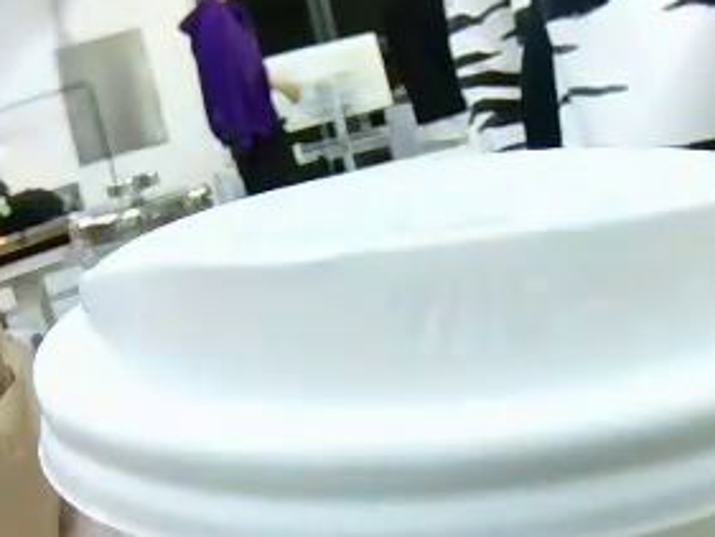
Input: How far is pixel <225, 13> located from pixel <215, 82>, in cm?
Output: The distance is about 32.6 centimeters.
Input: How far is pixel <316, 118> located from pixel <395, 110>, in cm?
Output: The distance is about 50.1 centimeters.
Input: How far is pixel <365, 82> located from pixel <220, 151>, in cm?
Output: The distance is about 176.1 centimeters.
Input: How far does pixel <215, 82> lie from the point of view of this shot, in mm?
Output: I'd say 4227 millimeters.
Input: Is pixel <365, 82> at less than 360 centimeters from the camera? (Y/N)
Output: N
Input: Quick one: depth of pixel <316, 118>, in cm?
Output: Its depth is about 483.7 centimeters.
